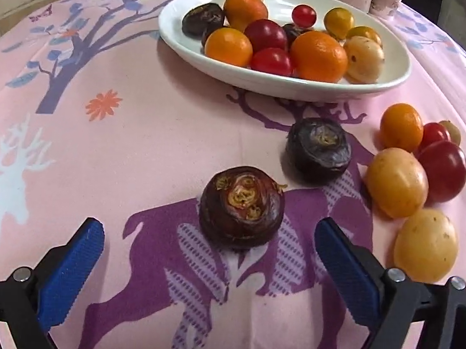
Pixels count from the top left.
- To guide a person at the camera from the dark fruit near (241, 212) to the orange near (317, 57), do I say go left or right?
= right
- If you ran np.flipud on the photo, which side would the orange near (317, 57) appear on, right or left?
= right
